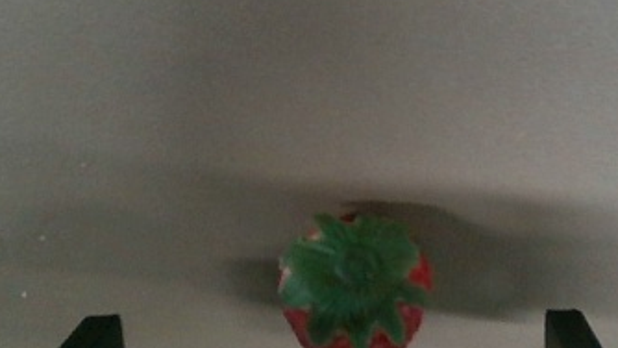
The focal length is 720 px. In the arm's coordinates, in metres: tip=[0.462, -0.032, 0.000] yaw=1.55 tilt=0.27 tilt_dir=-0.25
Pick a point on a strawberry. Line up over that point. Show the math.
Strawberry: pixel (356, 278)
Spot straight below the gripper: (336, 328)
Error right in the picture ≈ 0.006 m
Error up in the picture ≈ 0.026 m
Picture right, in the arm's axes = (cos(yaw), sin(yaw)) = (cos(1.55), sin(1.55)) = (0.021, 1.000)
Picture up, in the arm's axes = (-sin(yaw), cos(yaw)) = (-1.000, 0.021)
Move = error right × picture right + error up × picture up = 0.006 × (0.021, 1.000) + 0.026 × (-1.000, 0.021) = (-0.026, 0.007) m
Goal = tip + move = (0.462, -0.032) + (-0.026, 0.007) = (0.436, -0.025) m
Length of the move = √((-0.026)² + 0.007²) = 0.027 m
Lined up already (within 0.02 m)? 0.027 ≥ 0.02, so no
